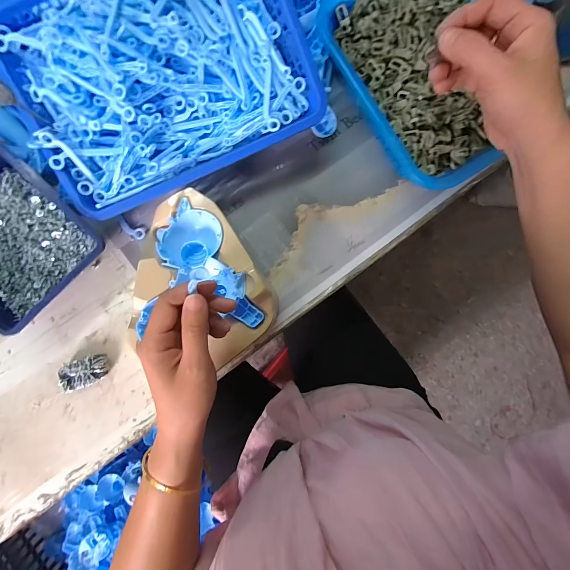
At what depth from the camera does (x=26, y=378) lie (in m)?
0.350

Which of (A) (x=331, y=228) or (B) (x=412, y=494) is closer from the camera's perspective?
(B) (x=412, y=494)

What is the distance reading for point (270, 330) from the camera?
371mm

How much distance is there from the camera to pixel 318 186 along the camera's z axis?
37.7 centimetres

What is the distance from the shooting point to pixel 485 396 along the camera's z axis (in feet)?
3.617

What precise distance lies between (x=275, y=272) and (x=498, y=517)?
28.4 cm

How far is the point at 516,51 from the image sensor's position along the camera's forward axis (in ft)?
0.802

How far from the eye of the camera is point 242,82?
1.081ft

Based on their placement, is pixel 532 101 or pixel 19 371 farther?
pixel 19 371

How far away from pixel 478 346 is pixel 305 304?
1017 mm

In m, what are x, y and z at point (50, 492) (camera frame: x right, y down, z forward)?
(-0.279, 0.247, 0.347)

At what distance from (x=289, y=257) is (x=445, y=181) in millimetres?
195

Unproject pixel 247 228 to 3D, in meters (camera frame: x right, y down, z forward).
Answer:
(-0.049, -0.072, 0.382)

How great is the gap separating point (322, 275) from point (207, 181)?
0.191 meters

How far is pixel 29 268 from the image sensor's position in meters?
0.337

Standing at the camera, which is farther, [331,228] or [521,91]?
[331,228]

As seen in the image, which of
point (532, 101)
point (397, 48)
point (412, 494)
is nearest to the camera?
point (412, 494)

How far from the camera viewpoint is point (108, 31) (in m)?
0.283

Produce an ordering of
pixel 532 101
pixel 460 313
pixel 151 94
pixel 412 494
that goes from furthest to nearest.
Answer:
pixel 460 313 → pixel 151 94 → pixel 532 101 → pixel 412 494

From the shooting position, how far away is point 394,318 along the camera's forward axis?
108.1 centimetres

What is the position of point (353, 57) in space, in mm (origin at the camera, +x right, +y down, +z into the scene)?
(77, -257, 345)

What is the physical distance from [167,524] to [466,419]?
115.7cm

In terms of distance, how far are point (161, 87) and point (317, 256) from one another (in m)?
0.252
